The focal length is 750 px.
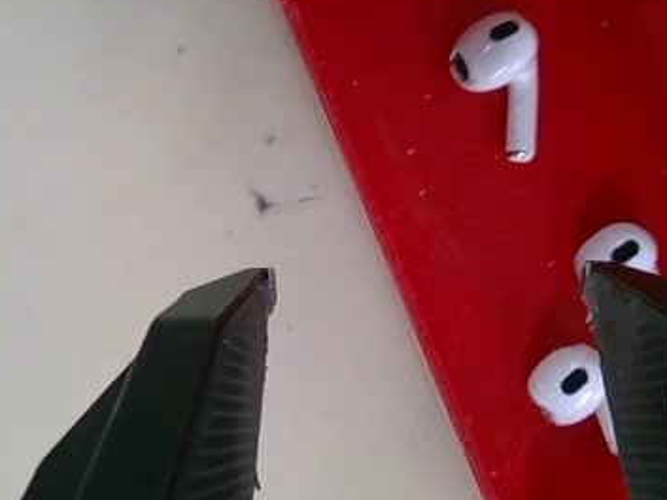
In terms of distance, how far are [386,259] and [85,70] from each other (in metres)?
0.086

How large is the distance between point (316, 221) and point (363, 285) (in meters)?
0.021

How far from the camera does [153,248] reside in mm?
183

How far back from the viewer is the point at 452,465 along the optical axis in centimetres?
19.6

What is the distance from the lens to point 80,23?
17.8 cm

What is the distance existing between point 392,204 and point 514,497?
82 millimetres

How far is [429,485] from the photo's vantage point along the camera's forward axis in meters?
0.195

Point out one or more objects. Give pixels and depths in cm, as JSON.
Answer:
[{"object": "earbuds", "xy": [501, 65], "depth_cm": 17.2}]

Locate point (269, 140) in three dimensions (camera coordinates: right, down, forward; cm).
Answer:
(-1.6, -2.8, 18.6)

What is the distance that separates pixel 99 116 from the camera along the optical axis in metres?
0.180

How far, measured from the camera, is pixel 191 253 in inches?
7.25

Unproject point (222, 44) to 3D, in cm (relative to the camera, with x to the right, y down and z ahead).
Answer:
(-2.7, -5.1, 18.3)

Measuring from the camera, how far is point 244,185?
0.609 feet

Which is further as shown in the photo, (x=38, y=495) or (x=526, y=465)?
(x=526, y=465)

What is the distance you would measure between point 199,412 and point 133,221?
0.120m

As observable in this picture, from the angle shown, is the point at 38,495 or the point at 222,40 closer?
the point at 38,495

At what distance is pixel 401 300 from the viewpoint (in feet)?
0.630
